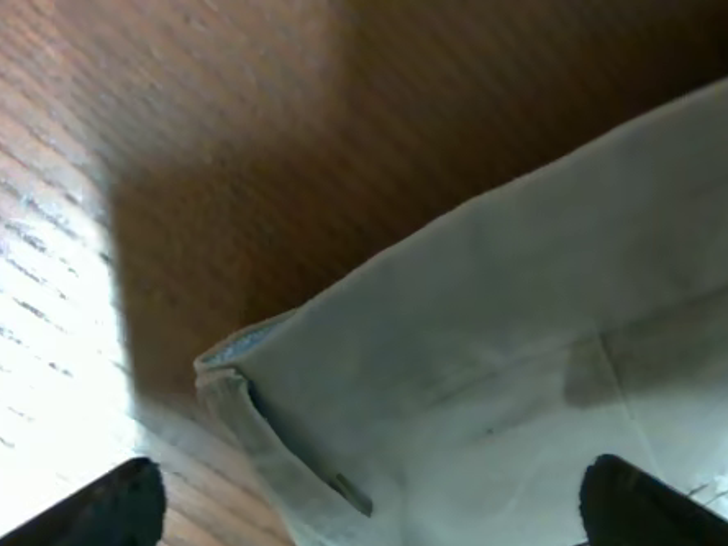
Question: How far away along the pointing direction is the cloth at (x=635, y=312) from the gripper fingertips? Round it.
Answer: The cloth at (x=635, y=312) lies ahead of the gripper tips, along the gripper axis, by 5 cm.

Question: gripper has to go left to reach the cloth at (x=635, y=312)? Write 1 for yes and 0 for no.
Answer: 0

